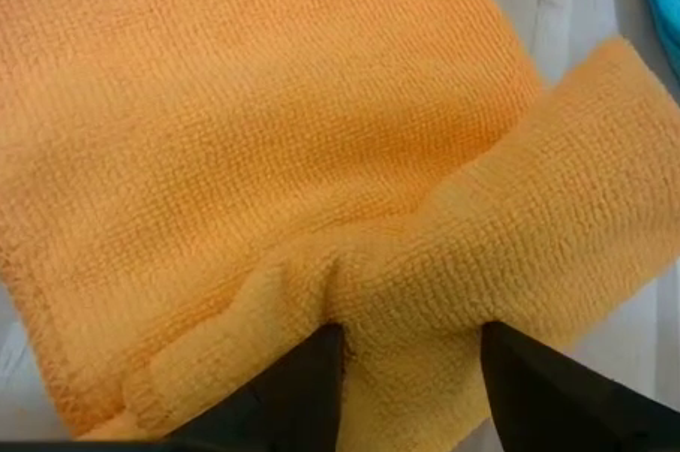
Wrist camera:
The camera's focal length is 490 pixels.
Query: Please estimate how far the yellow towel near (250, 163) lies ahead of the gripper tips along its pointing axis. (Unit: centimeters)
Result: 2.3 cm
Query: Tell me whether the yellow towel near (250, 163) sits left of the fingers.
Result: yes
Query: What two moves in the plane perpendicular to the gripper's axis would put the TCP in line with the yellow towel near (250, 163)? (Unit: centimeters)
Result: left by 3.8 cm, up by 3.7 cm
